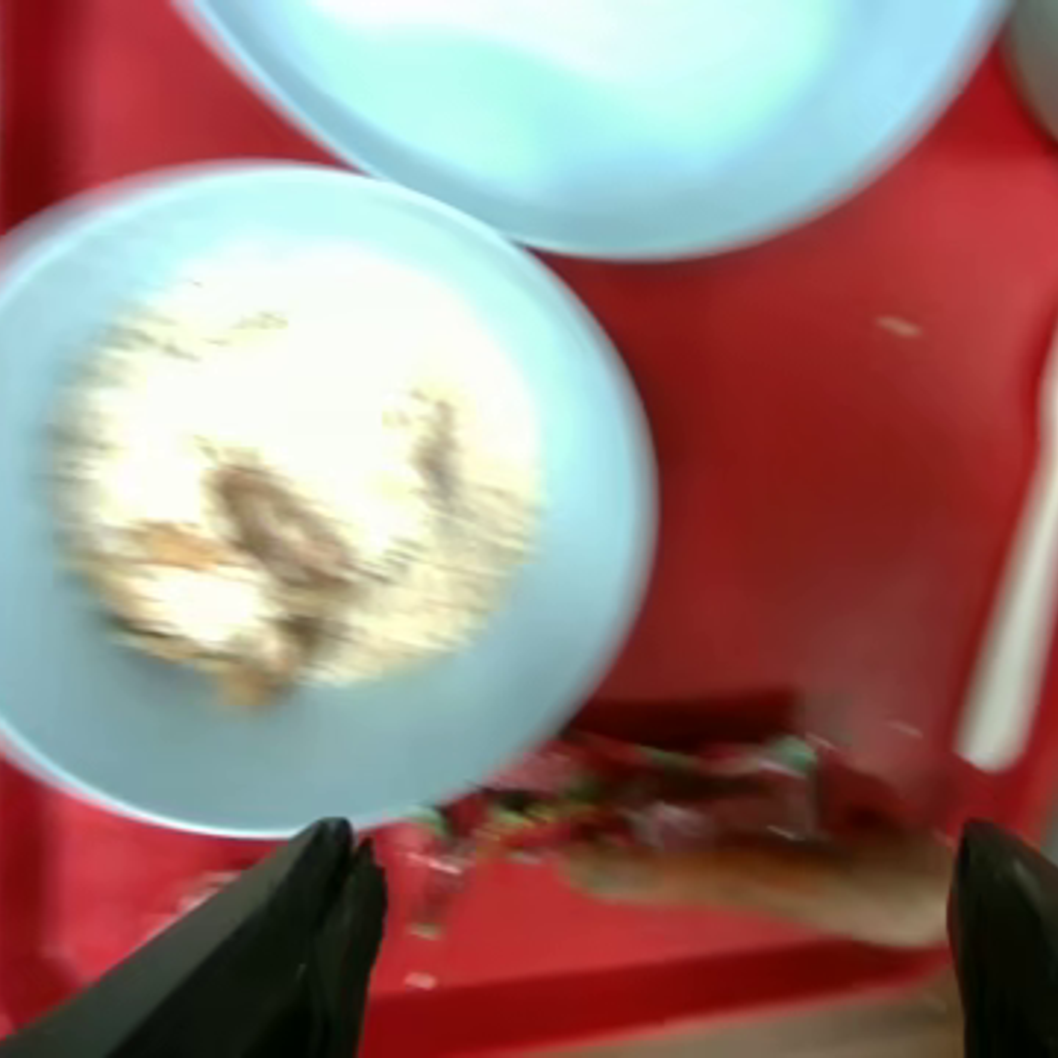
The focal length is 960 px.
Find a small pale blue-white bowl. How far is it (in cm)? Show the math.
Position in the image: (113, 721)
Opposite edges: (264, 166), (264, 836)
Span in pixels = 836 - 166 = 670 px
Actual span ≈ 11.8 cm
Distance = focal length * actual span / span in pixels = 960 * 11.8 / 670 = 16.9 cm
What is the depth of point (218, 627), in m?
0.19
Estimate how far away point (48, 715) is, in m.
0.16
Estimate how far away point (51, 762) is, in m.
0.16
